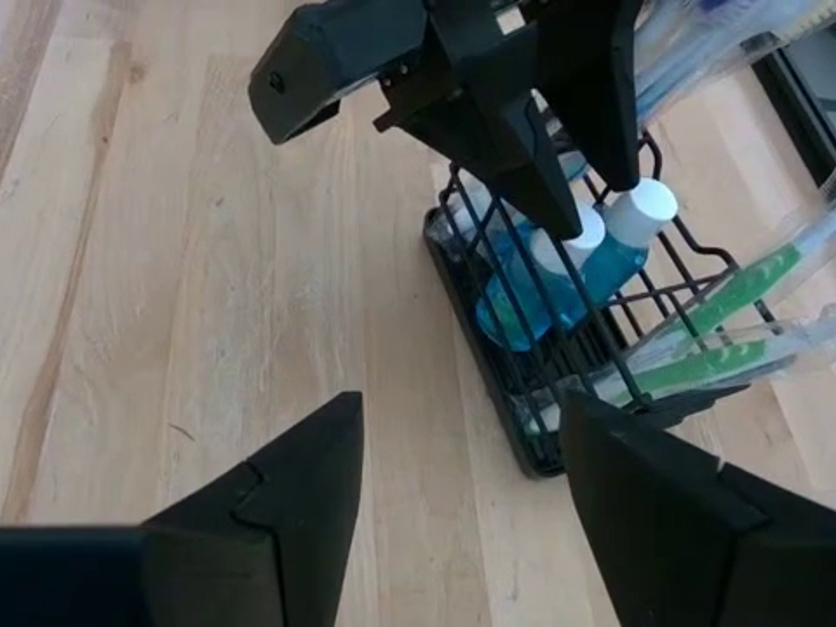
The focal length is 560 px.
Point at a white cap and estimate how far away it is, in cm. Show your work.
Position in the image: (645, 208)
Opposite edges: (615, 239), (666, 187)
Size in pixels = sqrt((666 - 615)^2 + (239 - 187)^2) = 73 px
Real size ≈ 2.9 cm
Distance from the camera = focal length * real size / size in pixels = 560 * 2.9 / 73 = 22.2 cm
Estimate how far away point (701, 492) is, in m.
0.065
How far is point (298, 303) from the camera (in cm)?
28.9
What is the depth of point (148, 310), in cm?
27.2
